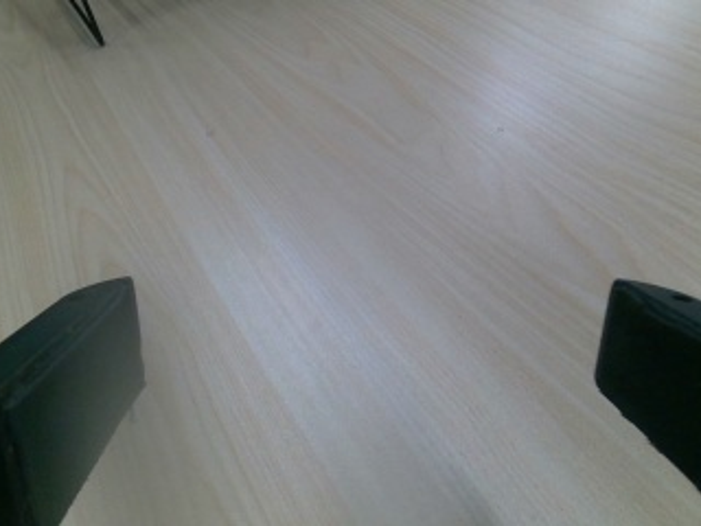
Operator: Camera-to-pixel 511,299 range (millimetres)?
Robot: about 194 millimetres
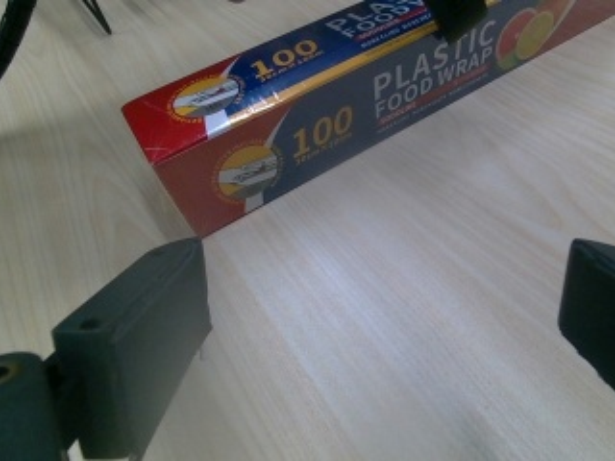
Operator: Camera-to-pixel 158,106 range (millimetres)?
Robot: about 194 millimetres
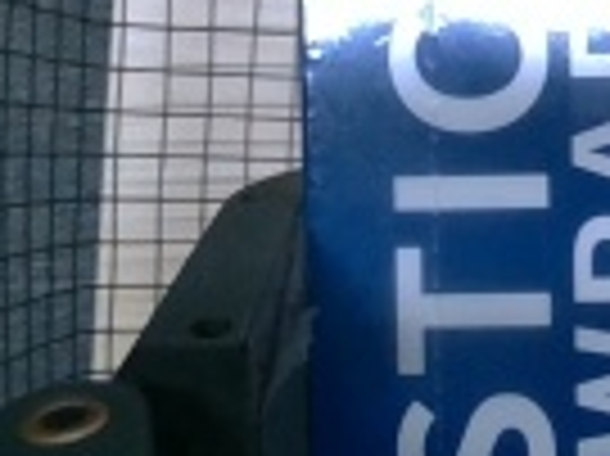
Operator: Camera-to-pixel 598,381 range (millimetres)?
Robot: about 83 millimetres
